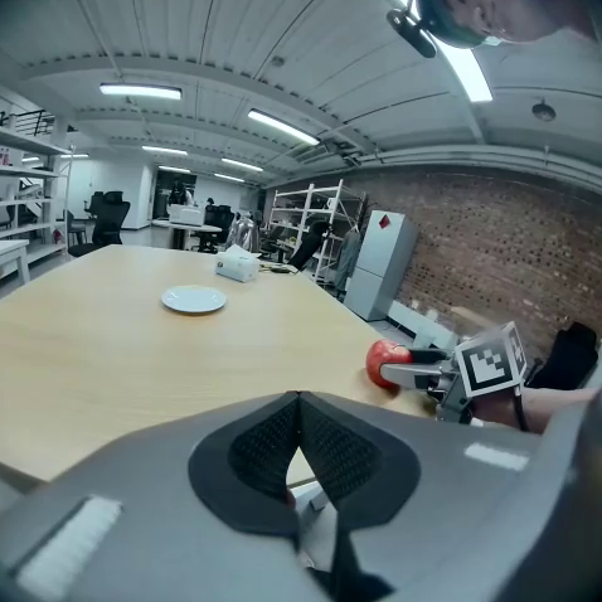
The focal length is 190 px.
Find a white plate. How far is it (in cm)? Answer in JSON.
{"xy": [194, 301], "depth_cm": 41.1}
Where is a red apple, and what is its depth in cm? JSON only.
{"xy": [382, 358], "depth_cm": 30.0}
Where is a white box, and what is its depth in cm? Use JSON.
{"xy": [236, 266], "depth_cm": 61.8}
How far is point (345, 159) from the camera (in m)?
3.001
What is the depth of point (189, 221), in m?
2.251
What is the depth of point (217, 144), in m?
3.816
